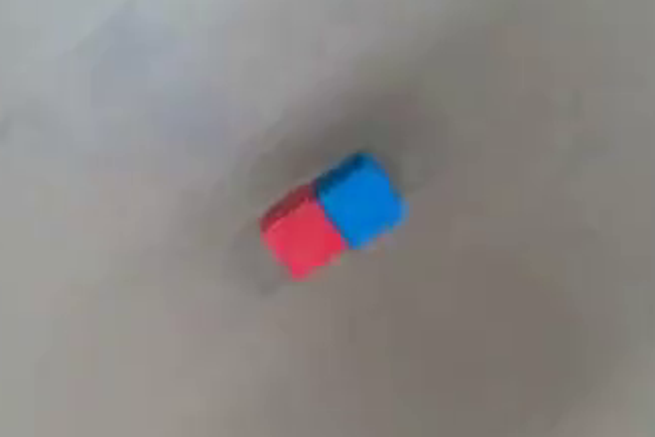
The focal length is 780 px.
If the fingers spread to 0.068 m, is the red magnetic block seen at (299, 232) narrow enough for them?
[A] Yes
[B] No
A
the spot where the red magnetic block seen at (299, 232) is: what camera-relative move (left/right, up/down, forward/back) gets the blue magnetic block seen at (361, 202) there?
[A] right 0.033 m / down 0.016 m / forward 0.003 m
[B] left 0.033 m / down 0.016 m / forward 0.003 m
B
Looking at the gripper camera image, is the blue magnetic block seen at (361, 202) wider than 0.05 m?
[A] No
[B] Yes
A
